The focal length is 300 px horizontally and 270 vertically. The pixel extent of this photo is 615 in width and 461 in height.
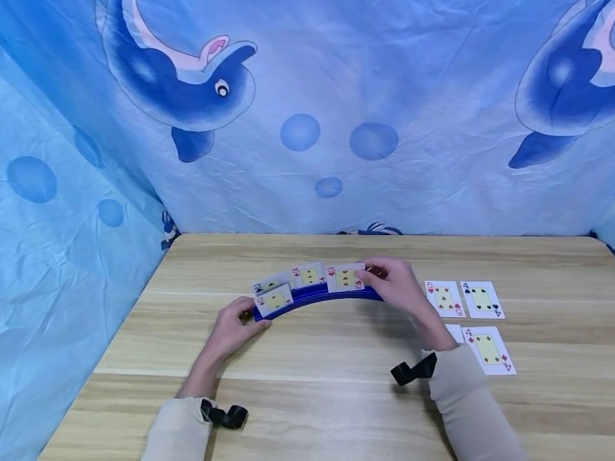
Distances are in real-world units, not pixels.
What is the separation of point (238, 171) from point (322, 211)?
19.9 centimetres

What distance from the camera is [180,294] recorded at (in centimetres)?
63.6

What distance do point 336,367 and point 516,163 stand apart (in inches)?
20.46

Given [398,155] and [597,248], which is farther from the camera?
[597,248]

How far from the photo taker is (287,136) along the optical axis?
543 mm

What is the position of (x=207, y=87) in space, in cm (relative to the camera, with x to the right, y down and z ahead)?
(-15.6, -25.1, 48.7)

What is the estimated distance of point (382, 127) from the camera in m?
0.510

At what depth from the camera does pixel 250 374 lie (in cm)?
50.2

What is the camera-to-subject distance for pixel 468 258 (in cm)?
62.3

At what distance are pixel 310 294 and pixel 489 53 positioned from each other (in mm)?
514

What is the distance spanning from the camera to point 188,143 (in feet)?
1.875

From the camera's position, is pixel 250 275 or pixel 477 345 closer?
pixel 477 345

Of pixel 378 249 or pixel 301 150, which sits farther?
pixel 378 249

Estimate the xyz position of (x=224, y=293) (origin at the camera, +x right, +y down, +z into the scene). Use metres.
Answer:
(-0.166, 0.143, 0.626)

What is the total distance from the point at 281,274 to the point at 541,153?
51.8cm

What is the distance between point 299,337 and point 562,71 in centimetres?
62.4

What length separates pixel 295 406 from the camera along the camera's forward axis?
17.97 inches

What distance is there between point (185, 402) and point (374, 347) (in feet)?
0.977

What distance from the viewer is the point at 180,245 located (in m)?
0.738

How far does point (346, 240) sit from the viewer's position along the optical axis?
27.78 inches

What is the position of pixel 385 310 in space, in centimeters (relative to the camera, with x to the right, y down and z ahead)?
(15.0, 16.9, 55.5)
